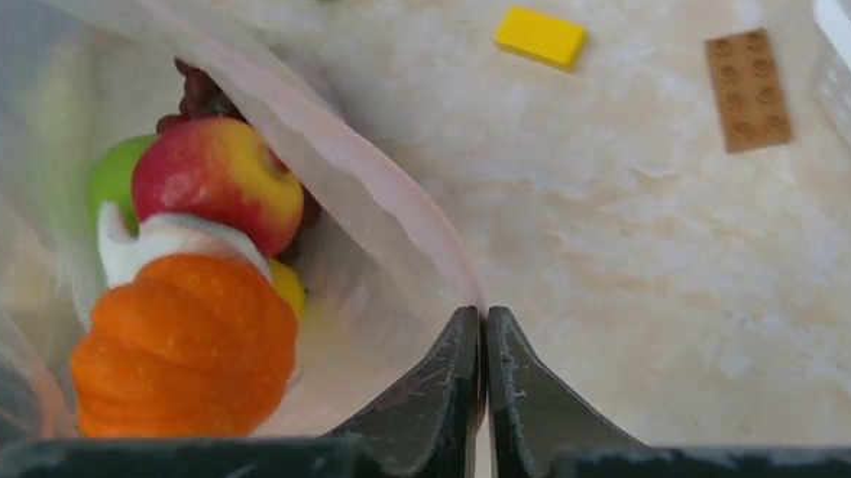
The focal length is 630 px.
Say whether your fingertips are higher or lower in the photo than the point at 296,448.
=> higher
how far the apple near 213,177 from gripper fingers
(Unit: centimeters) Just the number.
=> 15.7
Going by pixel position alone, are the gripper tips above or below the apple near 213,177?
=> below
